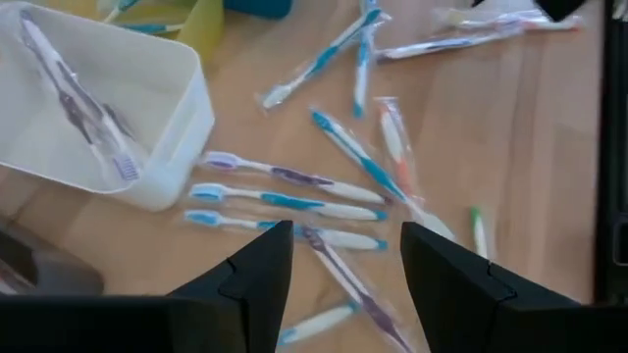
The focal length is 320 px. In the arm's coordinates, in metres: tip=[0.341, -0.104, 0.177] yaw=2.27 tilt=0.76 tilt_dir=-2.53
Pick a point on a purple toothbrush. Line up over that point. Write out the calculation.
Purple toothbrush: pixel (335, 263)
Spot straight below the gripper: (312, 284)
Error right in the picture ≈ 0.019 m
Error up in the picture ≈ 0.016 m
Picture right, in the arm's axes = (cos(yaw), sin(yaw)) = (cos(2.27), sin(2.27)) = (-0.644, 0.765)
Picture up, in the arm's axes = (-sin(yaw), cos(yaw)) = (-0.765, -0.644)
Move = error right × picture right + error up × picture up = 0.019 × (-0.644, 0.765) + 0.016 × (-0.765, -0.644) = (-0.024, 0.004) m
Goal = tip + move = (0.341, -0.104) + (-0.024, 0.004) = (0.317, -0.100) m
Distance to move = √((-0.024)² + 0.004²) = 0.024 m
Already lined up (within 0.02 m)? 0.024 ≥ 0.02, so no
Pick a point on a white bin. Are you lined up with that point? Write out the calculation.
White bin: pixel (138, 69)
Spot straight below the gripper: (312, 284)
Error right in the picture ≈ -0.168 m
Error up in the picture ≈ 0.187 m
Picture right, in the arm's axes = (cos(yaw), sin(yaw)) = (cos(2.27), sin(2.27)) = (-0.644, 0.765)
Picture up, in the arm's axes = (-sin(yaw), cos(yaw)) = (-0.765, -0.644)
Move = error right × picture right + error up × picture up = -0.168 × (-0.644, 0.765) + 0.187 × (-0.765, -0.644) = (-0.035, -0.249) m
Goal = tip + move = (0.341, -0.104) + (-0.035, -0.249) = (0.306, -0.353) m
Distance to move = √((-0.035)² + (-0.249)²) = 0.251 m
Lined up (within 0.02 m)? 0.251 ≥ 0.02, so no
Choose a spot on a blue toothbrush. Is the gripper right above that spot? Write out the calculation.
Blue toothbrush: pixel (280, 92)
Spot straight below the gripper: (312, 284)
Error right in the picture ≈ -0.037 m
Error up in the picture ≈ 0.194 m
Picture right, in the arm's axes = (cos(yaw), sin(yaw)) = (cos(2.27), sin(2.27)) = (-0.644, 0.765)
Picture up, in the arm's axes = (-sin(yaw), cos(yaw)) = (-0.765, -0.644)
Move = error right × picture right + error up × picture up = -0.037 × (-0.644, 0.765) + 0.194 × (-0.765, -0.644) = (-0.125, -0.153) m
Goal = tip + move = (0.341, -0.104) + (-0.125, -0.153) = (0.216, -0.257) m
Distance to move = √((-0.125)² + (-0.153)²) = 0.198 m
Lined up (within 0.02 m)? 0.198 ≥ 0.02, so no
